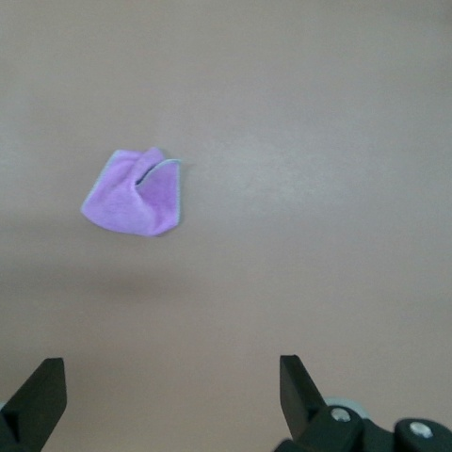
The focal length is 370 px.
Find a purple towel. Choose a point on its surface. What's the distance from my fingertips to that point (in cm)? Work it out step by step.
Where the fingertips would meet: at (174, 360), depth: about 16.4 cm
Purple towel: at (134, 197), depth: about 52.1 cm
Ahead = object depth - fingertip depth = 52.1 - 16.4 = 35.7 cm
Right of the fingertips: about -8.0 cm
Down from the fingertips: about -10.3 cm
Total distance = sqrt(ahead^2 + right^2 + down^2) = sqrt(35.7^2 + (-8.0)^2 + (-10.3)^2) = 38.0 cm
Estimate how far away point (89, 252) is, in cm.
59.1
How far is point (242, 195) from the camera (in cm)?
58.5
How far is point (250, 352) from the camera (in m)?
0.610
